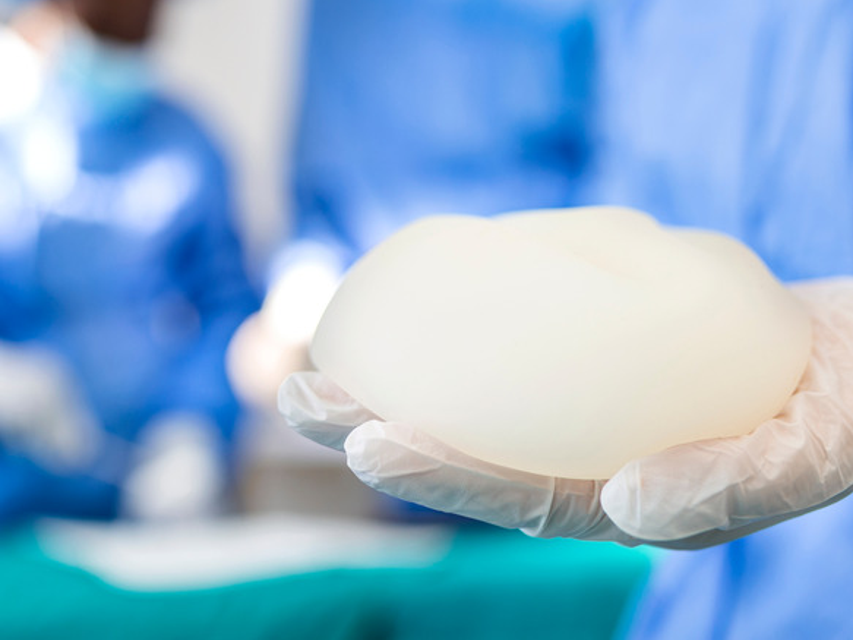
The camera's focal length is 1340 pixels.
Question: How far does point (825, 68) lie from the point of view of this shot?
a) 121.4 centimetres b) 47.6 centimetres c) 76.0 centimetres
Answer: b)

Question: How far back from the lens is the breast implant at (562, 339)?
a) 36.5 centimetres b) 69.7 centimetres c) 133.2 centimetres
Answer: a)

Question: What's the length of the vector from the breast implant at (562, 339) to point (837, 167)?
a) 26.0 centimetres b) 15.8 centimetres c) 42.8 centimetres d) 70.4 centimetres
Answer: b)

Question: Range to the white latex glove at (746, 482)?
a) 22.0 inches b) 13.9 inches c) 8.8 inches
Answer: b)

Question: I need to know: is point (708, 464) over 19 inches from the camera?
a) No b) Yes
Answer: a)

